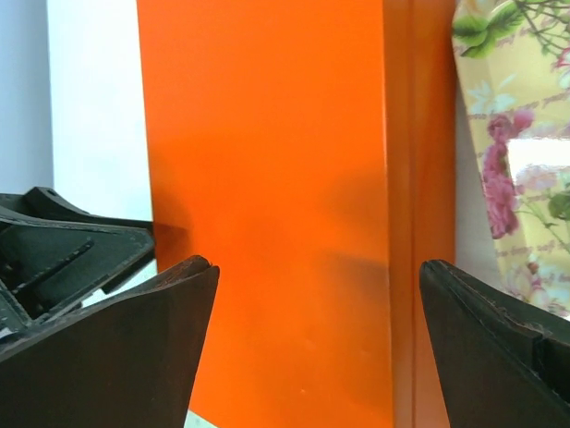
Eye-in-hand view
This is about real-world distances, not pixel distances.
How far are point 72,263 and point 253,114 from each other?
=> 14.4 cm
camera to point 283,82 distance pls
=> 19.7 cm
What is the depth value of point 76,188?
=> 60.7 cm
how far away is point 326,196 from point 76,188
=> 52.9 cm
Relative to the camera, is point 72,263 nearer than point 378,80?
=> no
How far is point 28,134 to point 283,82?
=> 64.6 cm
